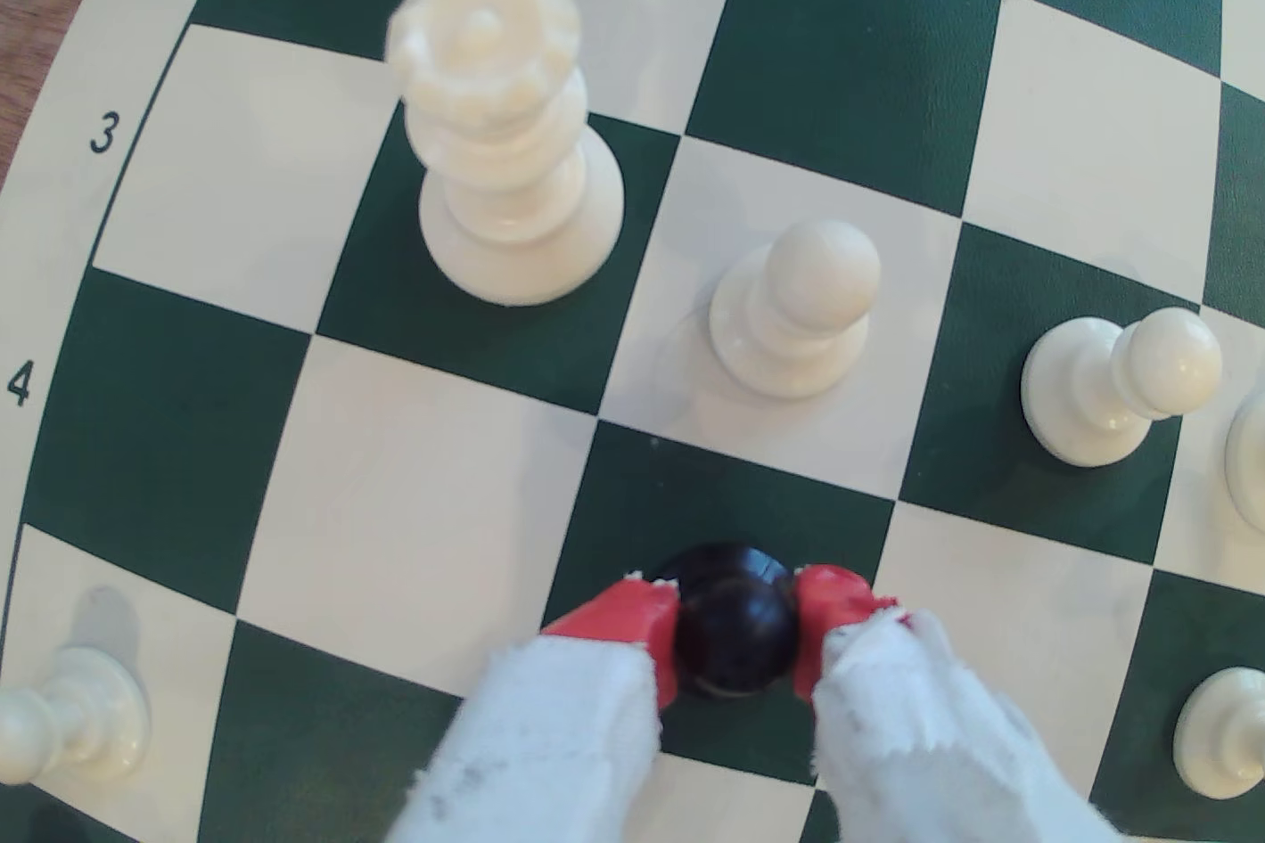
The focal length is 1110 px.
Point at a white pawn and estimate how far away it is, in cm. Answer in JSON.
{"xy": [797, 306], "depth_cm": 10.7}
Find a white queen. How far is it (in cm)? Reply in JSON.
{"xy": [507, 150], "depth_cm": 9.5}
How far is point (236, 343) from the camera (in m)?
0.129
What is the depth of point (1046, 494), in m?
0.133
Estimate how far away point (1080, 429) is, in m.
0.128
